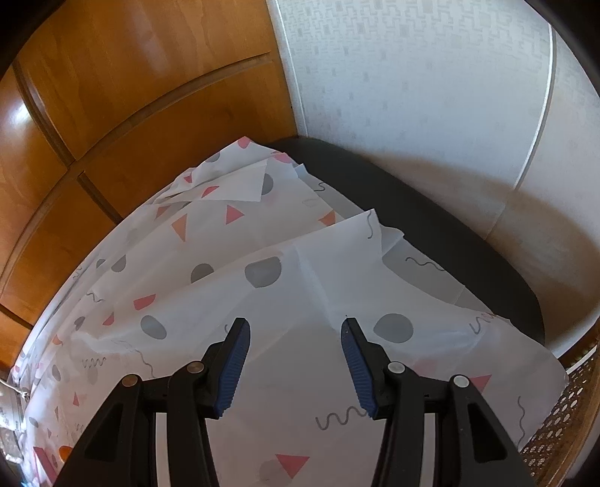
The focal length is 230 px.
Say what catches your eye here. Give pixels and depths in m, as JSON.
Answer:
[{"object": "dark tabletop", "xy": [431, 209], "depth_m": 0.255}]

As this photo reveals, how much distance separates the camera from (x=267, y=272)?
7.16 inches

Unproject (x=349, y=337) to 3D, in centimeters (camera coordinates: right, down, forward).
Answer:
(2.5, 3.5, 10.2)

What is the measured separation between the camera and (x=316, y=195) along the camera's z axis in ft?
0.95

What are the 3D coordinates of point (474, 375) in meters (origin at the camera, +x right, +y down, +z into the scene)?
(0.159, 0.101, 0.139)

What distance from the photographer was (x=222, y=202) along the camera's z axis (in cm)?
27.8

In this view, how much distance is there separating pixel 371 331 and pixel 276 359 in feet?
0.28

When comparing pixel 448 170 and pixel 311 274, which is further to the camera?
pixel 448 170

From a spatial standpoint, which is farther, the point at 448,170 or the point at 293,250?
the point at 448,170

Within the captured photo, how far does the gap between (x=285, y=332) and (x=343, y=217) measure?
0.15 meters

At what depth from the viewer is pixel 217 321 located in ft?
0.65

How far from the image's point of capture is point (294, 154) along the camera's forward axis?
362 mm

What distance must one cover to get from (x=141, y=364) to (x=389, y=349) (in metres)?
0.27

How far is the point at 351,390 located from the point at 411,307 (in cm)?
8.4

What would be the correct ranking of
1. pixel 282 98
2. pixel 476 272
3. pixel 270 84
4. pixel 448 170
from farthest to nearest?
1. pixel 282 98
2. pixel 270 84
3. pixel 448 170
4. pixel 476 272

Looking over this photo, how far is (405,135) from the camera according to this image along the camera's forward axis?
253 millimetres

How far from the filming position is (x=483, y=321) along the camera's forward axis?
0.458 ft

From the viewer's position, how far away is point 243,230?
0.27 m
